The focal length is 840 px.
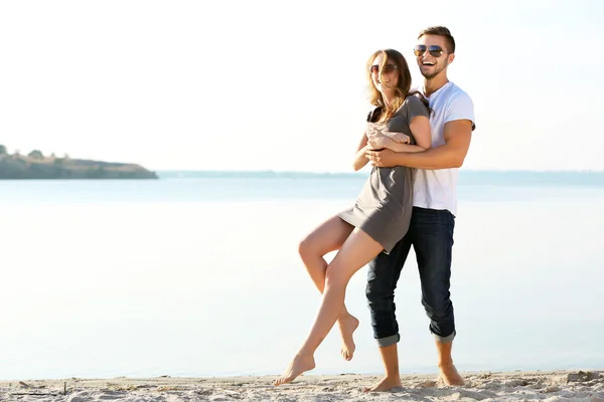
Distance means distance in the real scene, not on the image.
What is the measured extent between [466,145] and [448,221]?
43 centimetres

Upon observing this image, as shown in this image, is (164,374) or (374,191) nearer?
(374,191)

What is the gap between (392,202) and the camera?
4.45m

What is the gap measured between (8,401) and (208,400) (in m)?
1.07

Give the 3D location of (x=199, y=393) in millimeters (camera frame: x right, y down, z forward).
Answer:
(-583, 1099, 4773)

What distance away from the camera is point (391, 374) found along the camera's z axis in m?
4.79

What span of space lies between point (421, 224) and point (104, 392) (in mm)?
1995

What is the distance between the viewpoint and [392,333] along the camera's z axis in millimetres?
4770

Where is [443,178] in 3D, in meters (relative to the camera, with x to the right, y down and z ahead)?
(0.77, -0.12, 4.57)

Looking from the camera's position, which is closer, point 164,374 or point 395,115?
point 395,115

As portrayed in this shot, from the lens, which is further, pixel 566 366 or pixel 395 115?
pixel 566 366

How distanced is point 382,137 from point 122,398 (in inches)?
77.5

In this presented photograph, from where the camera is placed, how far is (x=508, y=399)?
440cm

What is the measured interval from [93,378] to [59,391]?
1470 mm

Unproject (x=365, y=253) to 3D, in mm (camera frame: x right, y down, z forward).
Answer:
(340, 281, 4457)

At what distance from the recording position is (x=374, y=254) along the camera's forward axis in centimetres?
449

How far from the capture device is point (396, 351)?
15.8ft

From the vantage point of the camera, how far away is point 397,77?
444cm

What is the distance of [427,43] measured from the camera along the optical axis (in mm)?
4582

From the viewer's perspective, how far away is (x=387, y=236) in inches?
175

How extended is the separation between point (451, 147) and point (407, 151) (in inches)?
9.3
